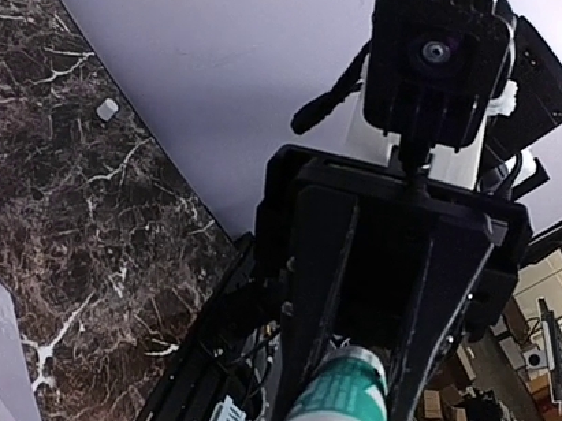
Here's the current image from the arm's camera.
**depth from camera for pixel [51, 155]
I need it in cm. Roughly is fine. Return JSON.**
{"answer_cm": 52}

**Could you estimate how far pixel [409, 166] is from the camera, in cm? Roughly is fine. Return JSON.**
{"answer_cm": 16}

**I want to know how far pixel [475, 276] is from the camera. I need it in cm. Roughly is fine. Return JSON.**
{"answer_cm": 13}

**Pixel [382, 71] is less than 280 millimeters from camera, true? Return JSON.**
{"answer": true}

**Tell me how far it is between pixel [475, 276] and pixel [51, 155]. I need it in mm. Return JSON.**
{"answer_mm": 516}

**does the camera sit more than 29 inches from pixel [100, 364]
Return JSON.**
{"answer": false}

